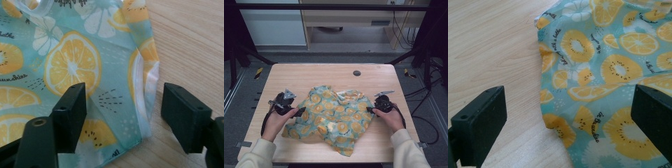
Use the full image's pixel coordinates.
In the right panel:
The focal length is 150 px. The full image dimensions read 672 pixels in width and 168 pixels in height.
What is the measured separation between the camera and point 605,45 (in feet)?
0.719

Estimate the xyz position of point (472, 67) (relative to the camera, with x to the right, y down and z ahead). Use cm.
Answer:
(-13.0, -2.5, 22.0)

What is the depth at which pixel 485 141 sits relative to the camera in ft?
0.236

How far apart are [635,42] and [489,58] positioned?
0.708 ft

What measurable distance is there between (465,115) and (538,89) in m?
0.137

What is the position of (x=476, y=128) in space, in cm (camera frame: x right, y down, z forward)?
(-3.6, 1.9, 6.3)

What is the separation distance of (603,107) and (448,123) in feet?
0.610

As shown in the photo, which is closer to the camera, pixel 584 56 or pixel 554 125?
pixel 554 125

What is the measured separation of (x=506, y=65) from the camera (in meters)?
0.219

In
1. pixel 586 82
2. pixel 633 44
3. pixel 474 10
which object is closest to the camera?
pixel 586 82

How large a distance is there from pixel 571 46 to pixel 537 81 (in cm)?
6.7

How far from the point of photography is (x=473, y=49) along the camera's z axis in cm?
23.6

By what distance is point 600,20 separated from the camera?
22.2 cm

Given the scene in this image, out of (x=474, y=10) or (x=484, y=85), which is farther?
(x=474, y=10)

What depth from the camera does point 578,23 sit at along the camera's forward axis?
20.9 cm

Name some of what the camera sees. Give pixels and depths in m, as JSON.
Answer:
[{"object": "cloth", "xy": [615, 70], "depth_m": 0.201}]

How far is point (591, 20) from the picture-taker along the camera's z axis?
0.215 meters

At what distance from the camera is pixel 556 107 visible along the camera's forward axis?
146 millimetres
